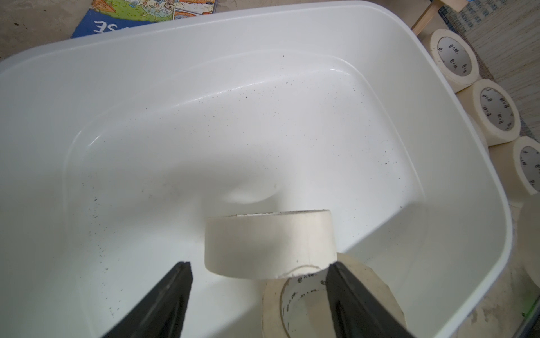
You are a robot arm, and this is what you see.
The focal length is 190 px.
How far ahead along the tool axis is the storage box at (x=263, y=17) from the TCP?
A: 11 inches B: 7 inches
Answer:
B
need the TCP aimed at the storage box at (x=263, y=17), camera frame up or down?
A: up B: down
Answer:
A
